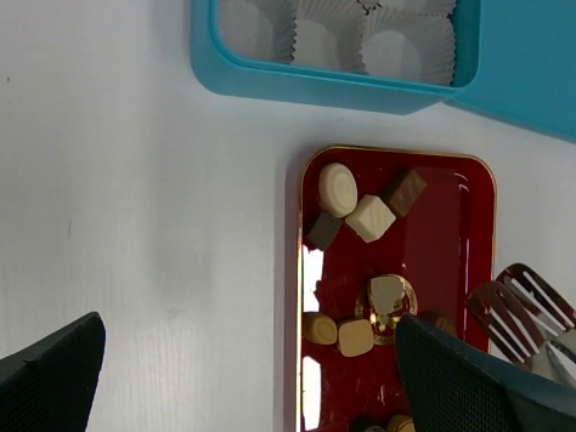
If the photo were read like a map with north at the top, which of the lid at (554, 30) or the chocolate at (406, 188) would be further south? The chocolate.
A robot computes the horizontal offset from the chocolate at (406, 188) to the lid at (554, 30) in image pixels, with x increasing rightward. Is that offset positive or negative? Positive.
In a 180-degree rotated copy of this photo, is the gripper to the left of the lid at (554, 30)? No.
